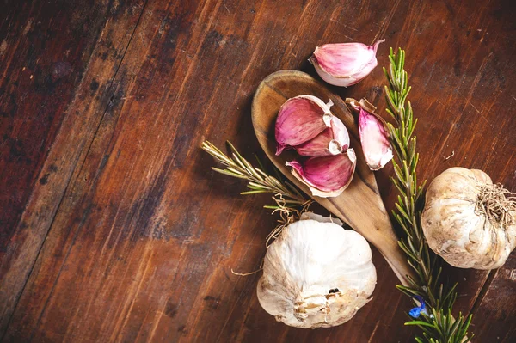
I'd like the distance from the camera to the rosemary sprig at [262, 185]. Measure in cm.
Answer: 35.0 centimetres
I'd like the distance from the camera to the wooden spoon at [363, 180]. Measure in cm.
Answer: 34.9 centimetres
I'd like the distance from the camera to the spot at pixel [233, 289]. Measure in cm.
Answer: 36.7 centimetres
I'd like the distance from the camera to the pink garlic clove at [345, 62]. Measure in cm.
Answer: 33.9 centimetres
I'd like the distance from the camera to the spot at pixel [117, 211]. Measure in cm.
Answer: 36.1 centimetres
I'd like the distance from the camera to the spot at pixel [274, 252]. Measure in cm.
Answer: 33.9 centimetres
